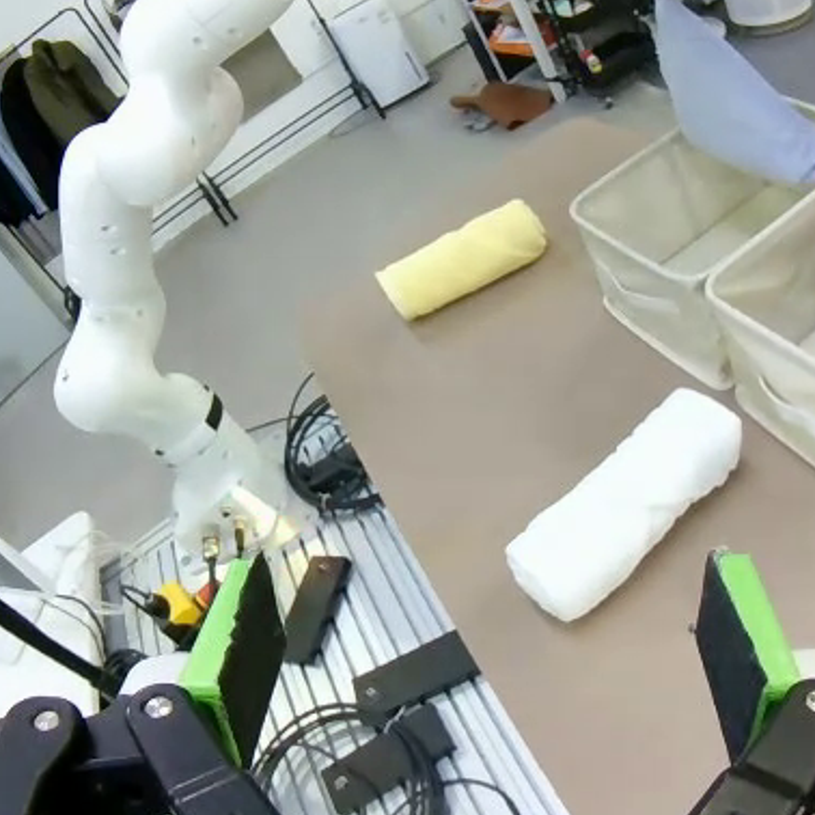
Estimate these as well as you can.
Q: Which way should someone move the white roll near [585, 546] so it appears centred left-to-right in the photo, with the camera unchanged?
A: Left.
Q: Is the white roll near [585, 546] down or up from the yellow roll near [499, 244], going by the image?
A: Down.
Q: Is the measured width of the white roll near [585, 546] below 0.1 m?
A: Yes.
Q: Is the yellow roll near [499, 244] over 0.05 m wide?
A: Yes.
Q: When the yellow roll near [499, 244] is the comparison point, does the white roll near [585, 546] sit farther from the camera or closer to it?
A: Closer.
